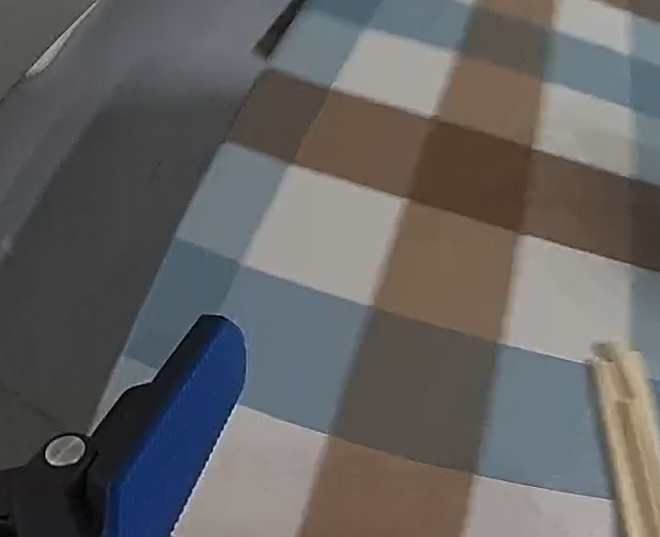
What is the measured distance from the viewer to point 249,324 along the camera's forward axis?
264 millimetres

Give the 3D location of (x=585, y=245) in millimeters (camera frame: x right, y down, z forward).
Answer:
(132, -10, 290)

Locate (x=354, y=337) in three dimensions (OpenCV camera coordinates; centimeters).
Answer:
(1.0, 3.0, 26.3)

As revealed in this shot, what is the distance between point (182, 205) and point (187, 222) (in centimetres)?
44.3

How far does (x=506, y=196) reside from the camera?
304 mm

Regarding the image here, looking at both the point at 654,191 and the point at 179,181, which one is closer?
the point at 654,191

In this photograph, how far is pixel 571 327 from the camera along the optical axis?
266mm

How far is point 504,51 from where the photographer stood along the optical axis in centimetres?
36.6

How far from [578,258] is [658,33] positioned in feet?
0.815

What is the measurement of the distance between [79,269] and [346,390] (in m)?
0.514

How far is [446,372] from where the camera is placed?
25.5cm

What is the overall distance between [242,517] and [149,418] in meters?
0.153

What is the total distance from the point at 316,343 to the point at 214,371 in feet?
0.503

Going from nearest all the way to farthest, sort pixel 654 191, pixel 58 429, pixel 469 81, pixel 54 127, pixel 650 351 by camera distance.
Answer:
pixel 650 351, pixel 654 191, pixel 469 81, pixel 58 429, pixel 54 127

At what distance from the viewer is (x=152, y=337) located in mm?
258

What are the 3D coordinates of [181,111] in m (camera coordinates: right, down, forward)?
(-0.213, -0.208, 0.791)

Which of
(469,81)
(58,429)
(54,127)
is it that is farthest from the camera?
(54,127)

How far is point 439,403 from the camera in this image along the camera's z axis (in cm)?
24.8

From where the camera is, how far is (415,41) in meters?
0.366

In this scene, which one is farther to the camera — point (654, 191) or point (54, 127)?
point (54, 127)

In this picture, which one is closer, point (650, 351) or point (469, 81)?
point (650, 351)

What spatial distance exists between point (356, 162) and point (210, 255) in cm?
9.3

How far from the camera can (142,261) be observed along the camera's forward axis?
675 mm
